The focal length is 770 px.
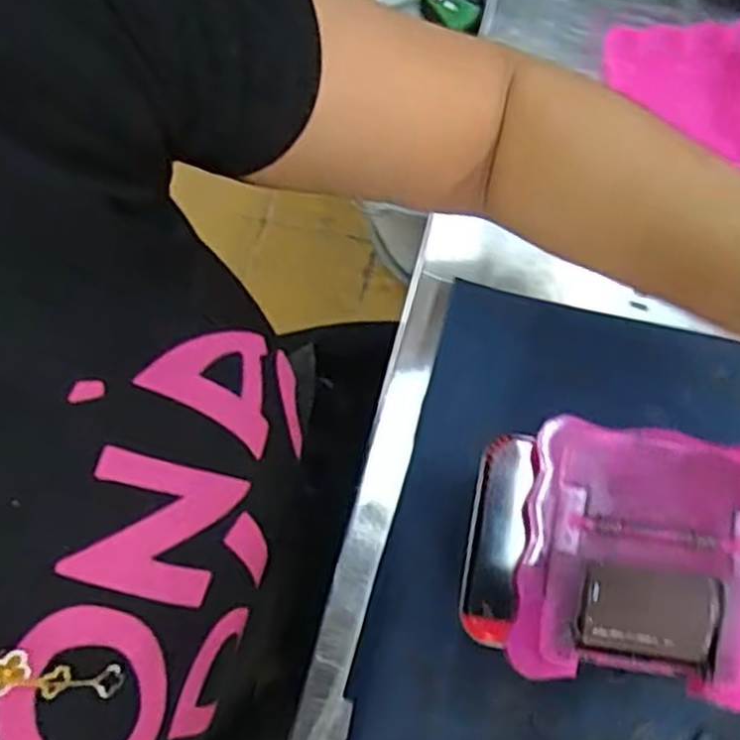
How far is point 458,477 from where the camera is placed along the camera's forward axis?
0.453 m

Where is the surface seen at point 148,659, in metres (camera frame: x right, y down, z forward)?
(-0.070, 0.097, 0.270)

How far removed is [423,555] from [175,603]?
186mm

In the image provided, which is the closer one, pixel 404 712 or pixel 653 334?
pixel 404 712

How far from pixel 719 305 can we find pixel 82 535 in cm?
22.2

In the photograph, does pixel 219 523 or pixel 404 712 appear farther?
pixel 404 712

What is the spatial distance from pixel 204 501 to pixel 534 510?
13.1 centimetres

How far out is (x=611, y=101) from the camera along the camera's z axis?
1.016 feet

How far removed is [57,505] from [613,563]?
0.198 m

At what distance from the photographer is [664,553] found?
0.294 meters

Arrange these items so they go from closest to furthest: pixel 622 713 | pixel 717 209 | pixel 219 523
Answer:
pixel 717 209 < pixel 219 523 < pixel 622 713

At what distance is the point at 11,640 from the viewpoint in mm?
233

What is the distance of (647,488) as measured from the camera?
11.91 inches

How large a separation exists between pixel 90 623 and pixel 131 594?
0.014 metres

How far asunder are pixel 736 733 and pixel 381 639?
7.81 inches

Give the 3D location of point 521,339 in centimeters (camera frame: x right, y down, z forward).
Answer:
(9.6, -1.8, 46.8)

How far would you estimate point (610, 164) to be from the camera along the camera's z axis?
0.969 ft

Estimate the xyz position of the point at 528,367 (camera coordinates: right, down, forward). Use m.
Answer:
(0.099, 0.000, 0.463)

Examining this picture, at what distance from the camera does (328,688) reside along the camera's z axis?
0.427 meters

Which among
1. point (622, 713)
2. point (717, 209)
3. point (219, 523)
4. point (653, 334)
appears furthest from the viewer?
point (653, 334)

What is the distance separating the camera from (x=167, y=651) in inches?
10.85

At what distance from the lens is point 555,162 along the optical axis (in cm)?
31.0
